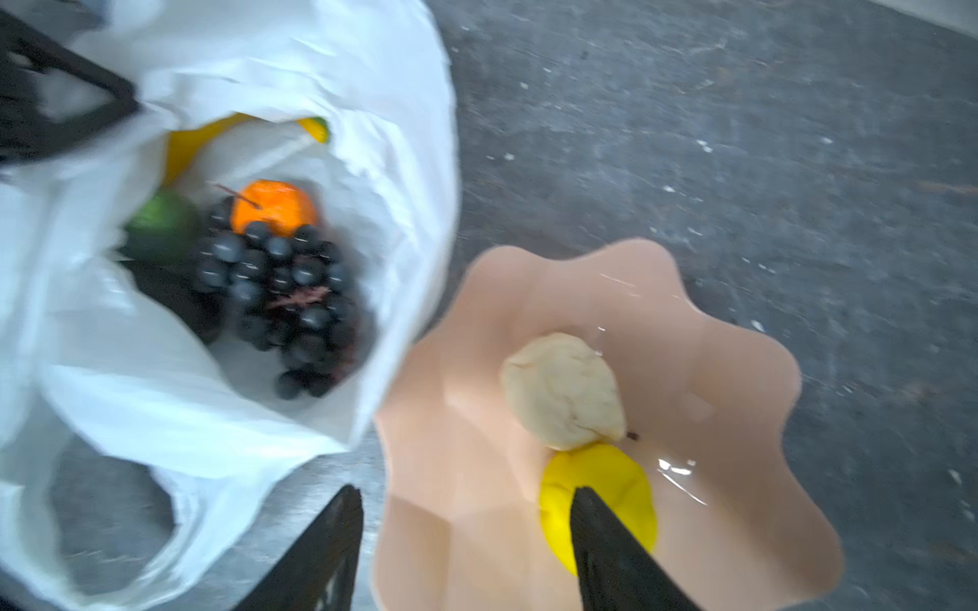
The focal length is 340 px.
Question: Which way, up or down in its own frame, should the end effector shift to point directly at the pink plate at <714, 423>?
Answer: down

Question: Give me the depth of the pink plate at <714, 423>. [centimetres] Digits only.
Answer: 22.6

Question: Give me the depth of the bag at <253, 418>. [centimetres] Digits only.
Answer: 14.7

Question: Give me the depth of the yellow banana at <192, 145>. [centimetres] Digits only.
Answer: 29.3

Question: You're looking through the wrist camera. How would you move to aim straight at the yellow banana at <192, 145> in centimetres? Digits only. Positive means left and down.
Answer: [+23.2, -7.0]

